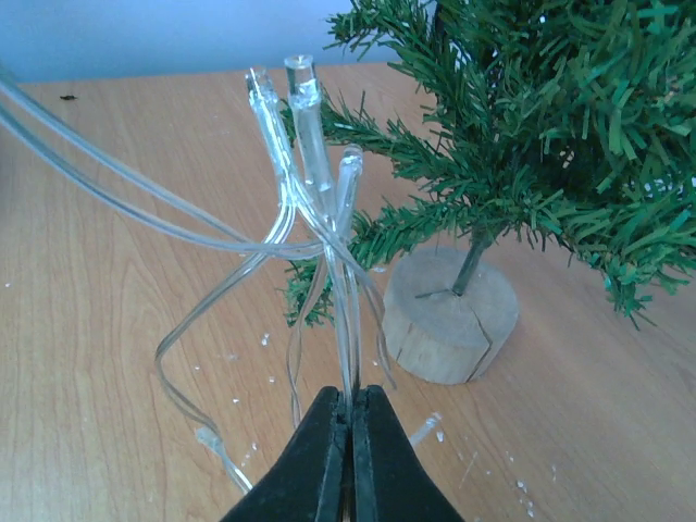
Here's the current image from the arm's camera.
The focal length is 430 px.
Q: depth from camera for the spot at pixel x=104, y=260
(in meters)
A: 0.346 meters
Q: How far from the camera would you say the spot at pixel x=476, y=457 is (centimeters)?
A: 27.5 centimeters
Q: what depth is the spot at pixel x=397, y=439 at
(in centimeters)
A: 6.8 centimeters
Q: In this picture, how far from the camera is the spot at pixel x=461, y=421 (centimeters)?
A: 29.1 centimeters
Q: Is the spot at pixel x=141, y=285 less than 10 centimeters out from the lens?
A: No
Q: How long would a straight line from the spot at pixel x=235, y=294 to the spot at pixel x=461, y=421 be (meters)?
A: 0.195 meters
